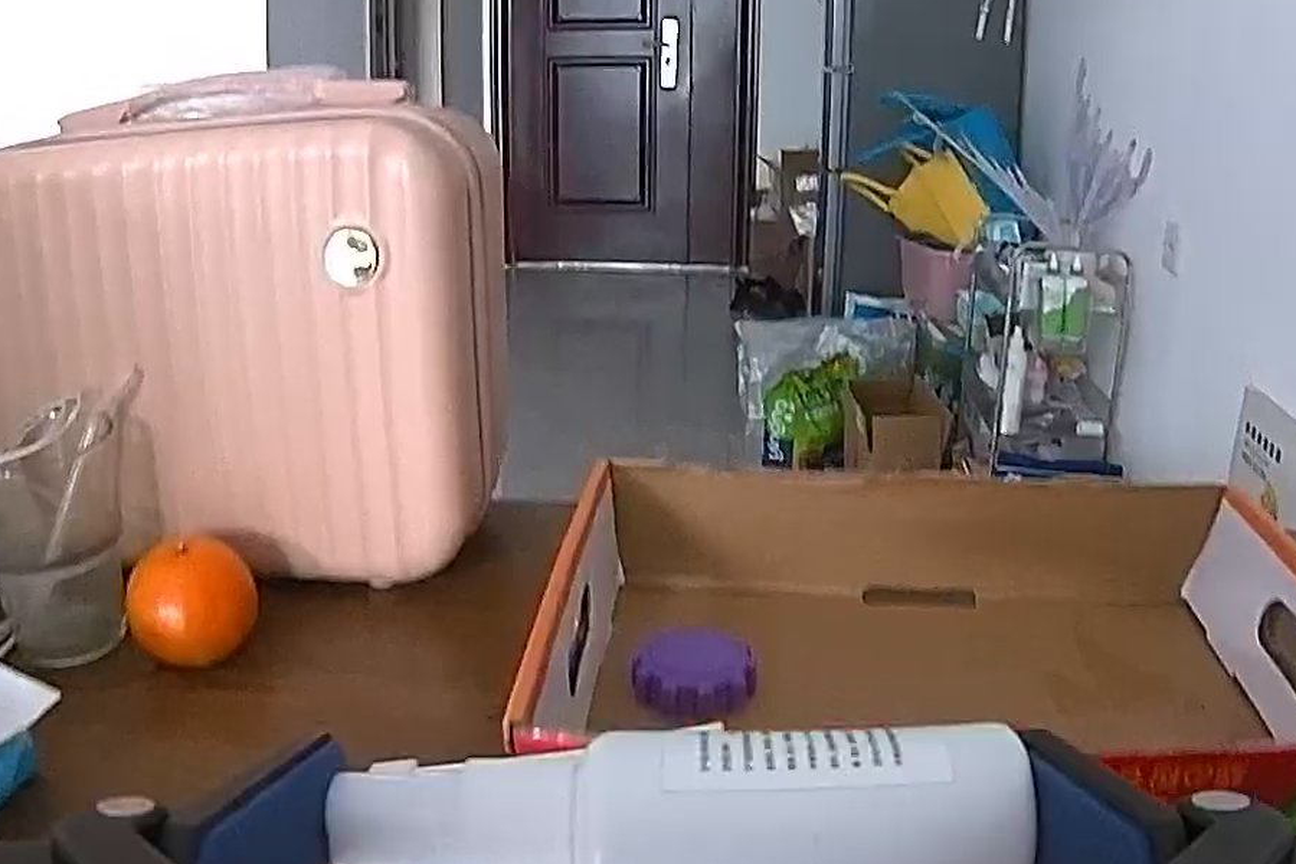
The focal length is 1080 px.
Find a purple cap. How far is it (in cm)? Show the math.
Pixel: (693, 670)
Opposite edges: (628, 675), (756, 675)
Size in pixels = 756 - 628 = 128 px
Physical size ~ 5.4 cm
Distance = focal length * physical size / size in pixels = 1080 * 5.4 / 128 = 45.6 cm
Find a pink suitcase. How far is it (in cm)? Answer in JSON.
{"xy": [225, 343], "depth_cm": 47.2}
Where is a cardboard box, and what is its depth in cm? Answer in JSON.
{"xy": [916, 530], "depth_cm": 52.6}
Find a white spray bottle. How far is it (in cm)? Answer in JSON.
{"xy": [758, 825], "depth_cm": 11.9}
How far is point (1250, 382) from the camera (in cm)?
145.1
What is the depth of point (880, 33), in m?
2.774
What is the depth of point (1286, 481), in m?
1.296
